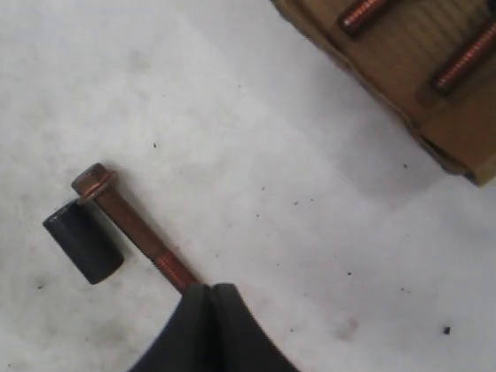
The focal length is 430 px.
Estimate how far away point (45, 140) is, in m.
0.188
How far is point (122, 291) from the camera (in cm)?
20.8
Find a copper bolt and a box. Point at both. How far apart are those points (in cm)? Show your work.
Copper bolt: pixel (94, 186), depth: about 17.8 cm
Box: pixel (396, 58), depth: about 16.3 cm
Gap in the image plane: about 12.5 cm
Depth gap = 17.8 - 16.3 = 1.5 cm
Straight-line distance = sqrt(gap in the image plane^2 + depth gap^2) = sqrt(12.5^2 + 1.5^2) = 12.6 cm
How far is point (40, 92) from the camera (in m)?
0.182
